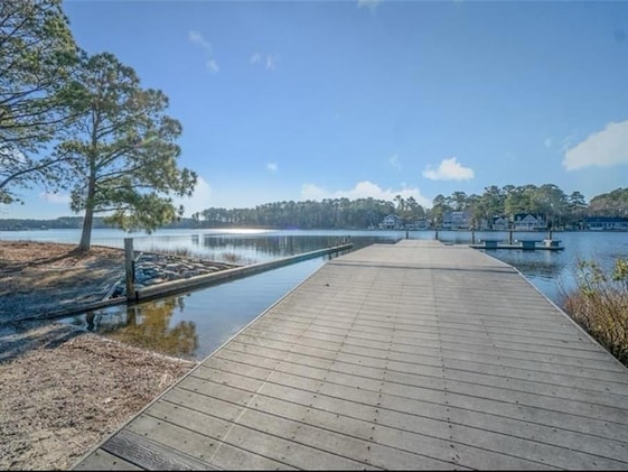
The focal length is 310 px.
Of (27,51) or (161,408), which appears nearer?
(161,408)

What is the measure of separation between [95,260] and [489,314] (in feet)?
40.6

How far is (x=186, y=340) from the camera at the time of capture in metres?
4.89

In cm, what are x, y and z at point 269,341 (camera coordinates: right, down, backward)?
(-49, 114, -333)

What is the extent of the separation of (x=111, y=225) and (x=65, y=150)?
11.6 feet

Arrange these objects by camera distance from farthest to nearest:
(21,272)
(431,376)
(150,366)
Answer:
(21,272), (150,366), (431,376)

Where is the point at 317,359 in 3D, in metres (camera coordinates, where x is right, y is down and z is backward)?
(0.03, 1.17, -2.94)

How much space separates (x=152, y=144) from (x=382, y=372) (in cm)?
1268

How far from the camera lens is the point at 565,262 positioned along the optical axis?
15403mm

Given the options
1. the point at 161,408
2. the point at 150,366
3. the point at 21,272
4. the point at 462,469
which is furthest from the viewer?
the point at 21,272

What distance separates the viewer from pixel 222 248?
22158 mm

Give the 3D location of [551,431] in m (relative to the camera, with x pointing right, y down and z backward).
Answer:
(1.47, 1.21, -1.99)

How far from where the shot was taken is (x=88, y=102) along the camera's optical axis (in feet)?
32.6

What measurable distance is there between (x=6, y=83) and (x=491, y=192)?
77.1 meters

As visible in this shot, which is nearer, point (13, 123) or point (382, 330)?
point (382, 330)

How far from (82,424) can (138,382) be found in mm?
801

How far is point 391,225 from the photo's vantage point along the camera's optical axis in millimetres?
76858

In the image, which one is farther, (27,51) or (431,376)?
(27,51)

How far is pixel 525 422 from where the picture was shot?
2.06m

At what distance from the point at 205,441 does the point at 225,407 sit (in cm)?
32

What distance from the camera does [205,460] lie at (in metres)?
1.72

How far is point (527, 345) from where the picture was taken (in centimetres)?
320

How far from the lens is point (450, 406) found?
2.22 meters
